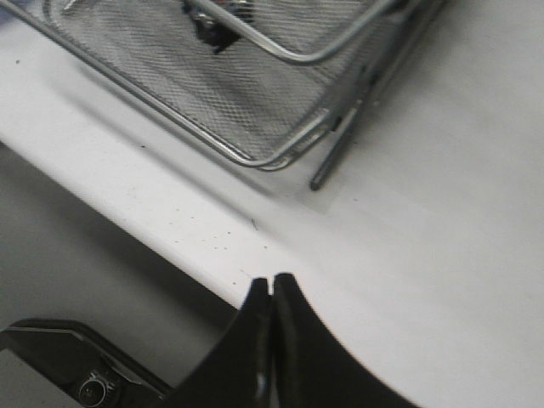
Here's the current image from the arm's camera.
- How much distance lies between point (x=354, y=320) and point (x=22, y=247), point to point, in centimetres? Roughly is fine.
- Roughly 101 centimetres in a straight line.
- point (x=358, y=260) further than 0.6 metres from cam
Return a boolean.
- False
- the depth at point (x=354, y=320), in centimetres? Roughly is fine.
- Close to 32 centimetres.
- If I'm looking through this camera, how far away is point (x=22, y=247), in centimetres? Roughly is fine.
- The camera is 107 centimetres from point (x=22, y=247).
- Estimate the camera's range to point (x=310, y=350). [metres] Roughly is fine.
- Maybe 0.07 metres.
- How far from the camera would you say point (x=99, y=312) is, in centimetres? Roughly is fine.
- 102 centimetres, roughly.
